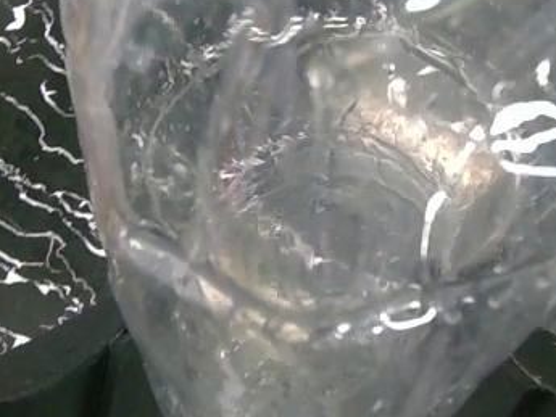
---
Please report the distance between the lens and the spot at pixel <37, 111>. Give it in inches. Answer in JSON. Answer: {"answer_in": 15.6}
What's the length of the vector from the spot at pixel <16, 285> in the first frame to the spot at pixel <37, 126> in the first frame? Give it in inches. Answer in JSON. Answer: {"answer_in": 4.0}
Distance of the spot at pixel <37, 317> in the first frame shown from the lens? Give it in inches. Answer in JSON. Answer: {"answer_in": 16.1}
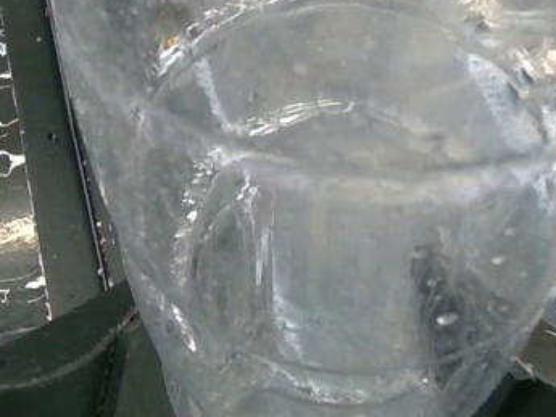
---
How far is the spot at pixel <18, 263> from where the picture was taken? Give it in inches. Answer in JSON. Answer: {"answer_in": 18.5}
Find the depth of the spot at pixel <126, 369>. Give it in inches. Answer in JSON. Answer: {"answer_in": 3.2}
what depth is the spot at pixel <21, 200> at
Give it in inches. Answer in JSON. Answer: {"answer_in": 19.4}
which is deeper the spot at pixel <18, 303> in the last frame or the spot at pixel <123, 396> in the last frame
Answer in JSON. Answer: {"answer": "spot at pixel <18, 303> in the last frame"}
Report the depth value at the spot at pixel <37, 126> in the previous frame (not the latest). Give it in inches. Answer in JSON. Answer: {"answer_in": 15.6}
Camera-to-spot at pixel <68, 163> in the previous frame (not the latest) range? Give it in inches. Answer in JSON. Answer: {"answer_in": 15.7}
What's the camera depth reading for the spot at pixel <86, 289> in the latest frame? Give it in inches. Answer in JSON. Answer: {"answer_in": 18.9}
